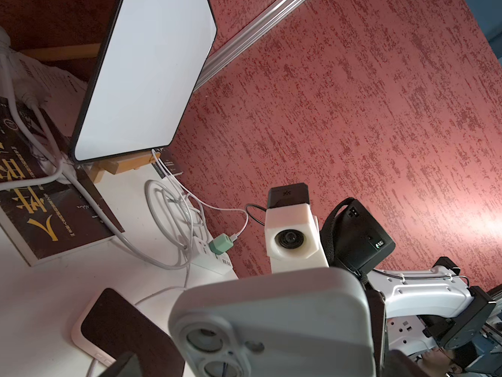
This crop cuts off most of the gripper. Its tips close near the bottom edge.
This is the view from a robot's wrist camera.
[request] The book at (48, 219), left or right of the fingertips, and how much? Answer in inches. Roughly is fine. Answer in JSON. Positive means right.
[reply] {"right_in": -10}
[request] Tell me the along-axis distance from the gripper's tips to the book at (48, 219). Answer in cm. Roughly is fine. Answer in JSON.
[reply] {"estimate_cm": 19}
